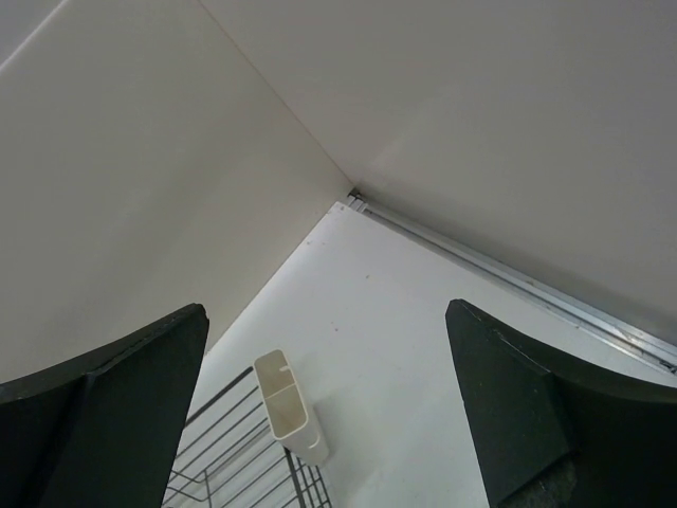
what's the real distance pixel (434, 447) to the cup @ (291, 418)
Somewhere around 18.0 centimetres.

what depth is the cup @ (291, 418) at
That's 52.2 centimetres.

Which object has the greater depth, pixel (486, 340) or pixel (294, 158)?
Pixel (294, 158) lies farther out.

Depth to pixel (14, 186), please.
About 59.4 centimetres.

